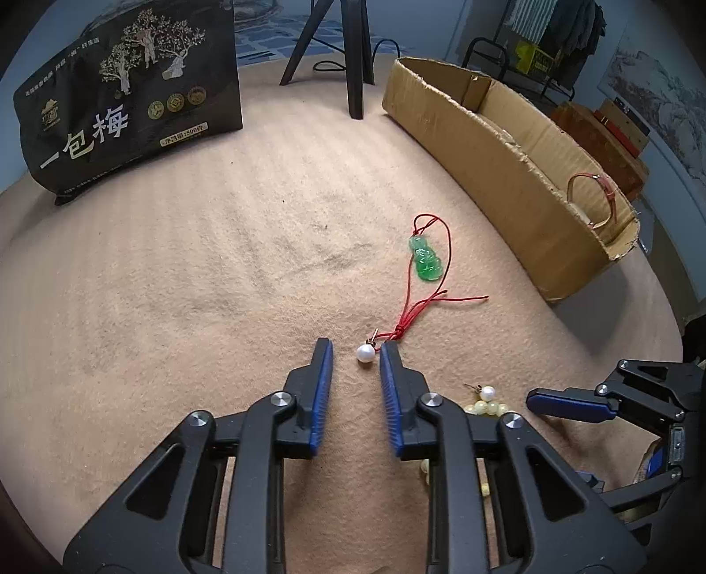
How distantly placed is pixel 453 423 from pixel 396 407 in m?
0.02

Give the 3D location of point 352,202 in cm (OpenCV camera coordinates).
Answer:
(-0.1, -5.1, 17.6)

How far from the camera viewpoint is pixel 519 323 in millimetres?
147

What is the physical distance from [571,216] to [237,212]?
0.662 ft

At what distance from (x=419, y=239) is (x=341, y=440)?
122mm

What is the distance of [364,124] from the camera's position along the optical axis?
234mm

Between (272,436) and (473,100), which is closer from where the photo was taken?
(272,436)

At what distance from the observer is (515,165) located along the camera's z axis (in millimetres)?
136

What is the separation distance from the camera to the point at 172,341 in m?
0.11

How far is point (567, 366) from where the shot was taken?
0.449 feet

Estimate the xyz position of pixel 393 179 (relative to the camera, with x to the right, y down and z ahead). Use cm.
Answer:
(3.0, -7.4, 19.3)

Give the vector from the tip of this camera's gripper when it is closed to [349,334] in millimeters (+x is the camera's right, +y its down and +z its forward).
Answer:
(-2, -7, 1)

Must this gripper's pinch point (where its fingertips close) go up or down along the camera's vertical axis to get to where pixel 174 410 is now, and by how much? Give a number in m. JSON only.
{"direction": "down", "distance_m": 0.028}

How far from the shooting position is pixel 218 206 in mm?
159

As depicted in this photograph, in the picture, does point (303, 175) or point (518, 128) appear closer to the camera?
point (303, 175)

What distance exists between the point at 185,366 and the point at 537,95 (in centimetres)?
315.3

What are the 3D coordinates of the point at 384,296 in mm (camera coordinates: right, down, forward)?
(16, 9, 144)

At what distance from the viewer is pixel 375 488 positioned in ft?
0.32

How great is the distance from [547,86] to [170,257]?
326.1 centimetres

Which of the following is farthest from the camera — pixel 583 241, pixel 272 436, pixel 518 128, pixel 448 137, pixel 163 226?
pixel 518 128

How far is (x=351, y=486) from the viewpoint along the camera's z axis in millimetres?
95

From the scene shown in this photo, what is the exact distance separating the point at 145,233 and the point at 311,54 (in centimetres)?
47.5

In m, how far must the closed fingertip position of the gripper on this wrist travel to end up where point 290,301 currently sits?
0.04

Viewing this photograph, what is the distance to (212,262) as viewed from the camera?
14.0cm

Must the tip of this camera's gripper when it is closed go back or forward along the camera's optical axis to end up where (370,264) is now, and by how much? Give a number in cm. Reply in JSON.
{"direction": "forward", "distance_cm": 2.3}

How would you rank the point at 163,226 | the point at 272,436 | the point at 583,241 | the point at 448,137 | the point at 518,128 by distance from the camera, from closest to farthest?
the point at 272,436 < the point at 583,241 < the point at 163,226 < the point at 448,137 < the point at 518,128

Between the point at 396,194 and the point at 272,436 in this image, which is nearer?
the point at 272,436
